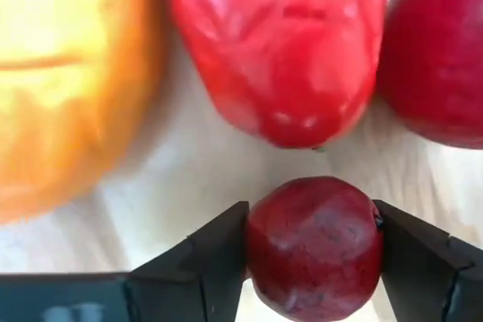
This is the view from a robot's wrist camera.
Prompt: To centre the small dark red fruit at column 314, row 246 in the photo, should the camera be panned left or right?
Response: right

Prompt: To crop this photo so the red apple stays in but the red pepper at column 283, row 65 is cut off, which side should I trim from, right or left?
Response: left

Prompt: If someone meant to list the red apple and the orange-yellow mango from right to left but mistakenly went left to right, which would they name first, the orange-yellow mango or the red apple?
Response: the orange-yellow mango

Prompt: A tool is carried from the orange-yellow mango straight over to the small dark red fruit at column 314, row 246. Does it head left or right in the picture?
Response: right

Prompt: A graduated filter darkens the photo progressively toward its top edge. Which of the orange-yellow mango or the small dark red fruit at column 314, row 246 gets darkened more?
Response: the orange-yellow mango

